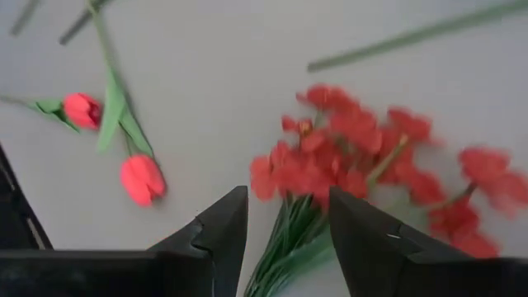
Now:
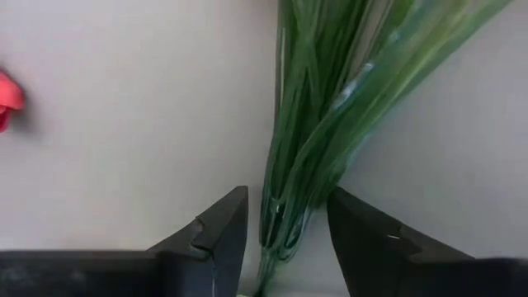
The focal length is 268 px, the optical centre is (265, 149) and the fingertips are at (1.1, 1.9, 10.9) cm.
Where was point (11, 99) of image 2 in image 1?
[162, 192]
